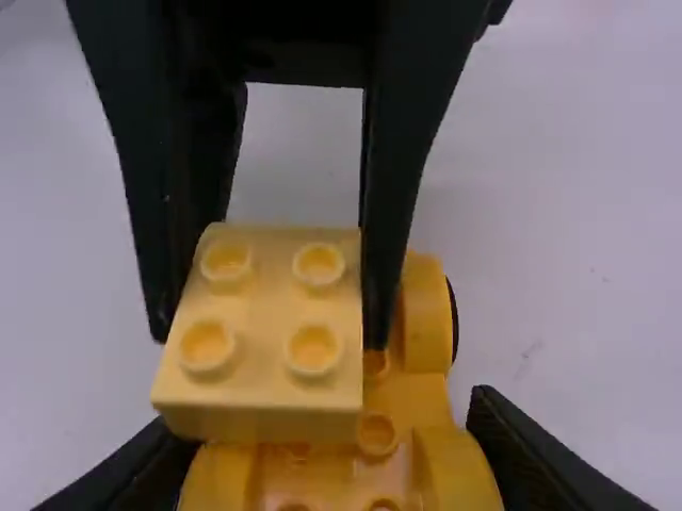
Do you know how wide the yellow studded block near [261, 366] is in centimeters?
3.2
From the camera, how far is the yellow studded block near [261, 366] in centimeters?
6.8
